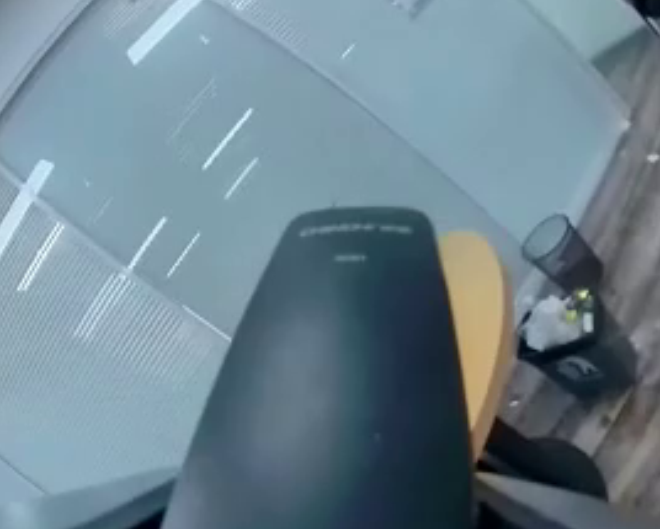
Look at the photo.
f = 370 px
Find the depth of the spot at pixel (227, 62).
Approximately 4.4 ft.

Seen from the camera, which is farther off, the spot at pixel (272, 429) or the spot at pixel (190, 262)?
The spot at pixel (190, 262), it's more distant.

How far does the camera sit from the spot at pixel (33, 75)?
The depth is 4.0 ft.

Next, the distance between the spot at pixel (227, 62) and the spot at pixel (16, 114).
That's roughly 2.9 ft.

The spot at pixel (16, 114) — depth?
3.9 ft.

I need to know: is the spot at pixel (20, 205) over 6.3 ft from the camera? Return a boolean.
false

